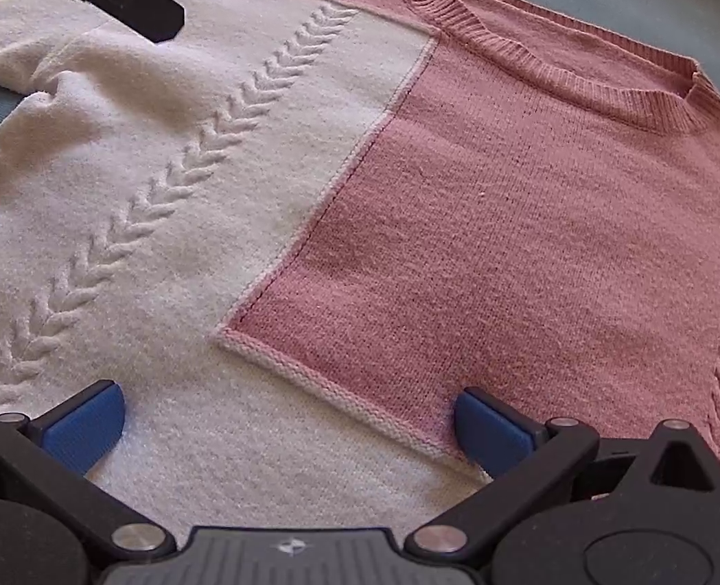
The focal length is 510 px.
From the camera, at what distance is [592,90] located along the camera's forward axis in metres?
0.236

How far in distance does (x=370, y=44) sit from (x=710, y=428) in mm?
232

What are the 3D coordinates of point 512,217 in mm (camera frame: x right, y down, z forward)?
(59, -28, 189)

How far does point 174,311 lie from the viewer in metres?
0.156

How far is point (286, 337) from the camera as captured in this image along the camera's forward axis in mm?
155

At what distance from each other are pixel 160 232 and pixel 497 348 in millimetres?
120

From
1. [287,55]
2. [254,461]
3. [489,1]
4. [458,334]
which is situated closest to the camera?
[254,461]

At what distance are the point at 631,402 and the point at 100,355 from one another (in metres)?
0.175

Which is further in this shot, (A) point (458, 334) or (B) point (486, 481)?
(A) point (458, 334)

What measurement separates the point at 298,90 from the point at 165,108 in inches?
2.36

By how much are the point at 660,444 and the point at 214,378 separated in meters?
0.119

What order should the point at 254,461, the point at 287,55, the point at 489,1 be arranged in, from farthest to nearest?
the point at 489,1 → the point at 287,55 → the point at 254,461

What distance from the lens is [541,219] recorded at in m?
0.190

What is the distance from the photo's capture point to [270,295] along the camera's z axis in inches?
6.37

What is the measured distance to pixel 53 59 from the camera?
201 millimetres

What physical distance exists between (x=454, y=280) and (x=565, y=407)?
0.186 feet

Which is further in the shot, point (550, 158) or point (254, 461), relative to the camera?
point (550, 158)

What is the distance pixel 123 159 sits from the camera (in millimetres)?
189

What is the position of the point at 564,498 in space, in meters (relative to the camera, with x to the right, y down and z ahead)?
(0.036, 0.035, 0.079)

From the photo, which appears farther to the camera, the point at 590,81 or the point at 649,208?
the point at 590,81

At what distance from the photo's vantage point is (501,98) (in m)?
0.230

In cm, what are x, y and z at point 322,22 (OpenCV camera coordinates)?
(-1.6, -14.4, 24.8)

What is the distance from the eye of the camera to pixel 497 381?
0.155 meters
